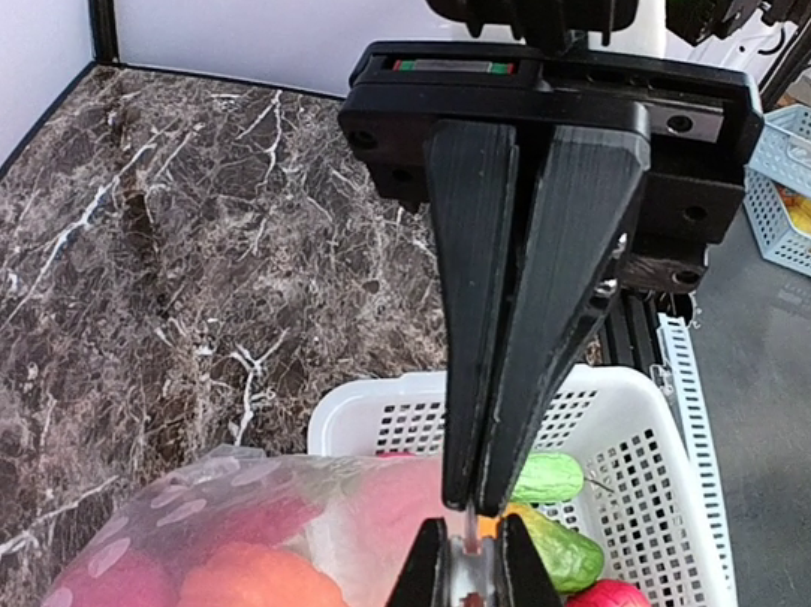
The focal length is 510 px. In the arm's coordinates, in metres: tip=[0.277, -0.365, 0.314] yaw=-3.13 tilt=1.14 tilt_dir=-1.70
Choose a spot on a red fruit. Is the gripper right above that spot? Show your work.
Red fruit: at (609, 600)
Where the gripper would land: (474, 537)
Gap right in the image ≈ 0.169 m
Gap up in the image ≈ -0.008 m
Image right, in the arm's axes = (cos(yaw), sin(yaw)) = (cos(-3.13), sin(-3.13)) = (-1.000, -0.012)
Image up, in the arm's axes = (-sin(yaw), cos(yaw)) = (0.012, -1.000)
Move = gap right × image right + gap up × image up = 0.169 × (-1.000, -0.012) + (-0.008) × (0.012, -1.000) = (-0.169, 0.006) m
Goal = tip + move = (0.277, -0.365) + (-0.169, 0.006) = (0.108, -0.359) m
Length of the move = √((-0.169)² + 0.006²) = 0.169 m
Lined up (within 0.02 m)? 0.169 ≥ 0.02, so no
